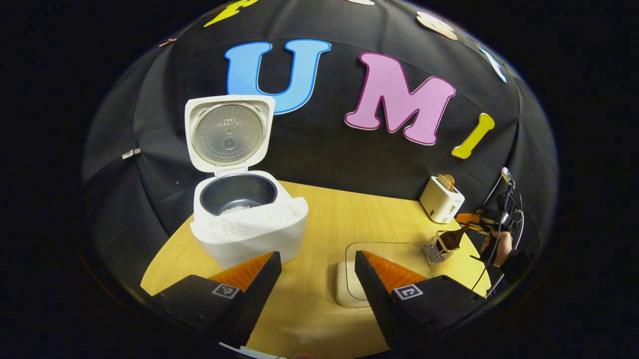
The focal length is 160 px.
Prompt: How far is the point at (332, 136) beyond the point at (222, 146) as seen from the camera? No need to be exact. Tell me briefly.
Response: The point at (332, 136) is 129 mm farther back.

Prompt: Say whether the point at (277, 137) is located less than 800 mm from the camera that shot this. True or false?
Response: true

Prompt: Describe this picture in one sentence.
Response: A wide-angle gripper view of a wooden table holding an open white rice cooker and a toaster, with colorful letters on a black cloth backdrop.

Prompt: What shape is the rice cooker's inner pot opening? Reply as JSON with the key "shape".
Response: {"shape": "round"}

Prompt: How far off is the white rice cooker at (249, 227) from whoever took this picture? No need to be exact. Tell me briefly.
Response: The camera is 225 mm from the white rice cooker at (249, 227).

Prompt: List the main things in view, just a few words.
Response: rice cooker, toaster, table, big letters, black cloth, gripper fingers

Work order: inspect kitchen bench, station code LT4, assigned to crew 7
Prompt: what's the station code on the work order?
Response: LT4

